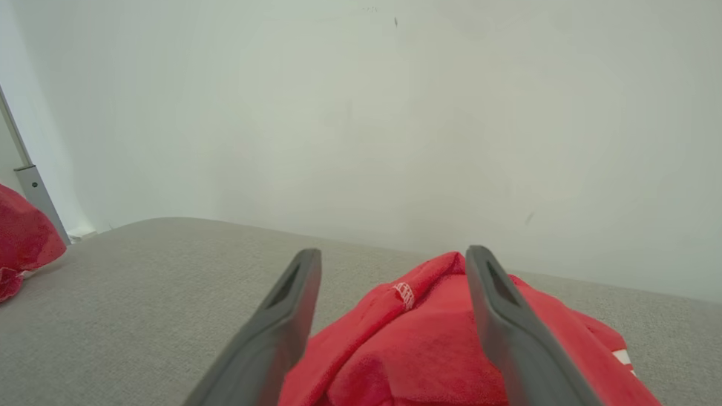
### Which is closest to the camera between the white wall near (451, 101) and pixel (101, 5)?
the white wall near (451, 101)

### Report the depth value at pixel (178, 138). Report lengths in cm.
79.4 cm

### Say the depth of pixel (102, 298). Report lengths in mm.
313 mm

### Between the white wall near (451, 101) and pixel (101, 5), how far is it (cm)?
73.1 cm

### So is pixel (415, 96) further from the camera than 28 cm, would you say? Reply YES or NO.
YES

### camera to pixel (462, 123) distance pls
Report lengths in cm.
49.1 cm

